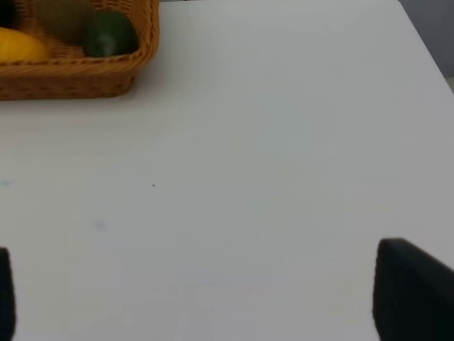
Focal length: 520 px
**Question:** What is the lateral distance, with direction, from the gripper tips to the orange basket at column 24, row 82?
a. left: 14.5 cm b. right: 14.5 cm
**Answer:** a.

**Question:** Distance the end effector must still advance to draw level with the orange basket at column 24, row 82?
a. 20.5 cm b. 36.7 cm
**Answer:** b.

